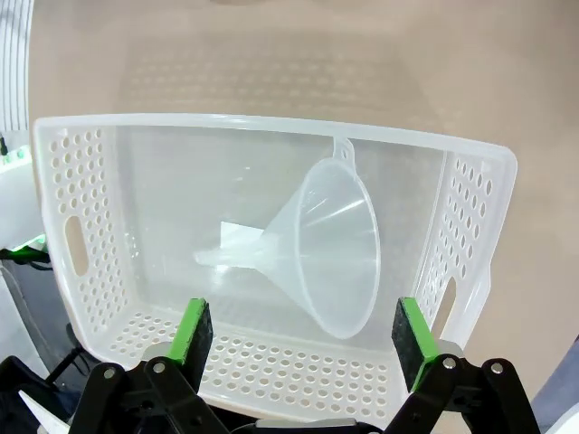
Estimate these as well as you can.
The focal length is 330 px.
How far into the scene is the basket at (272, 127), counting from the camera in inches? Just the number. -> 5.6
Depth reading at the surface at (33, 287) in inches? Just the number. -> 71.3
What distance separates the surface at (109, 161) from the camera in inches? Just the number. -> 9.7
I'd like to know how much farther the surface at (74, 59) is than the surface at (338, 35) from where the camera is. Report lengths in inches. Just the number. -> 1.6
